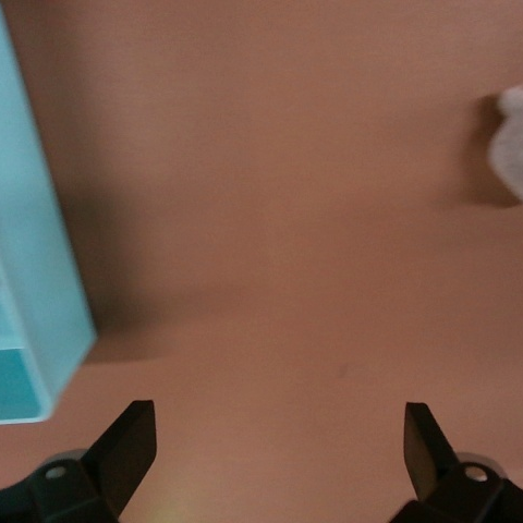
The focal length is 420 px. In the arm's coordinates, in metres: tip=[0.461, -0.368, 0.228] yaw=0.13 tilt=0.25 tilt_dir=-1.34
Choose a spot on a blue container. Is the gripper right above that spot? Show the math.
Blue container: at (25, 335)
Going straight down, the gripper lands at: (287, 250)
Offset right in the image ≈ -0.188 m
Offset up in the image ≈ -0.030 m
Image right, in the arm's axes = (cos(yaw), sin(yaw)) = (cos(0.13), sin(0.13)) = (0.992, 0.130)
Image up, in the arm's axes = (-sin(yaw), cos(yaw)) = (-0.130, 0.992)
Move = offset right × image right + offset up × image up = -0.188 × (0.992, 0.130) + (-0.030) × (-0.130, 0.992) = (-0.183, -0.054) m
Goal = tip + move = (0.461, -0.368) + (-0.183, -0.054) = (0.278, -0.422) m
Distance to move = √((-0.183)² + (-0.054)²) = 0.191 m
Lined up (within 0.02 m)? 0.191 ≥ 0.02, so no
